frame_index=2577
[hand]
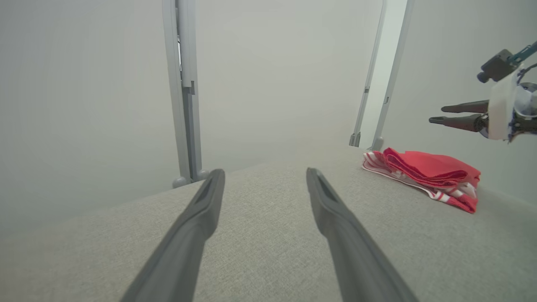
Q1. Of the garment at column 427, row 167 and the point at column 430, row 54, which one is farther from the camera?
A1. It would be the point at column 430, row 54.

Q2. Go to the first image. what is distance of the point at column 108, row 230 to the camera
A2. 220 mm or so.

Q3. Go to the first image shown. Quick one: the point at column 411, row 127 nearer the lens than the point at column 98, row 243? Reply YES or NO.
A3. NO

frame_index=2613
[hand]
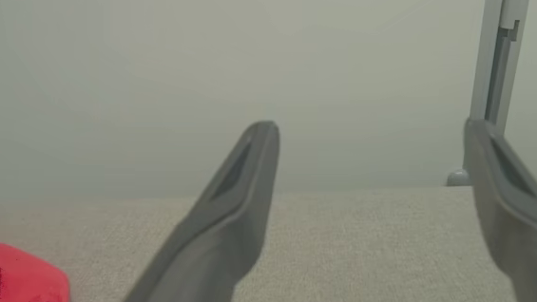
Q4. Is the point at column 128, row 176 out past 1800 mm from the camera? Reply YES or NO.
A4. NO

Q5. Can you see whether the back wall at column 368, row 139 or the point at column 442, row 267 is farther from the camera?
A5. The more distant is the back wall at column 368, row 139.

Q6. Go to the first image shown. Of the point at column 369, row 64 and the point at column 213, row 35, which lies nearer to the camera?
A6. The point at column 213, row 35 is the nearer one.

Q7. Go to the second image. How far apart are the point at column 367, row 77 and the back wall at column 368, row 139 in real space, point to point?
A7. About 103 mm, straight-line.

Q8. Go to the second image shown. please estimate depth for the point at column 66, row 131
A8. I'd say 737 mm.

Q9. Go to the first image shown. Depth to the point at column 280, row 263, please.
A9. Close to 184 mm.

